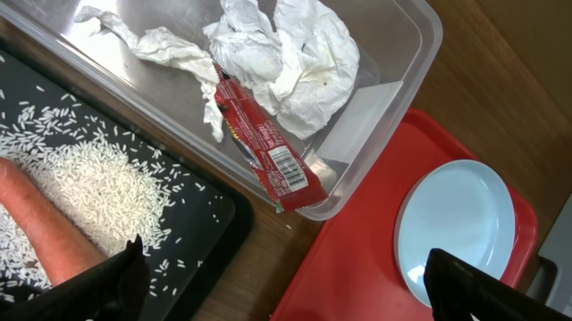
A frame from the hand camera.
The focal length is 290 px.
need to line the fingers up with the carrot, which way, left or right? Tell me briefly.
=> Going by the photo, left.
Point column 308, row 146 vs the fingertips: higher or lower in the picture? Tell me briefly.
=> In the picture, point column 308, row 146 appears higher than the fingertips.
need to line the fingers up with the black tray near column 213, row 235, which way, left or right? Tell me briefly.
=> Going by the photo, left.
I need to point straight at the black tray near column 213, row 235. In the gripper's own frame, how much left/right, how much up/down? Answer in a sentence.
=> The gripper should go 2.8 inches to the left and 4.5 inches down.
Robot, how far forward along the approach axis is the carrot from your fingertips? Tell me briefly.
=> 3.7 inches or so.
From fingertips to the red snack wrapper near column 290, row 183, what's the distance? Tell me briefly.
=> 3.9 inches, roughly.
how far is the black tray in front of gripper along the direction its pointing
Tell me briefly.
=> Estimated 5.8 inches.
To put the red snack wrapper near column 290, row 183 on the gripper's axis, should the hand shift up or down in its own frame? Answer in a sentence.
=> You'd move down.
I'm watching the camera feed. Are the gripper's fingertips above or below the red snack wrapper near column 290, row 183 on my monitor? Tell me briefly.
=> In the photo, the gripper's fingertips are below the red snack wrapper near column 290, row 183.
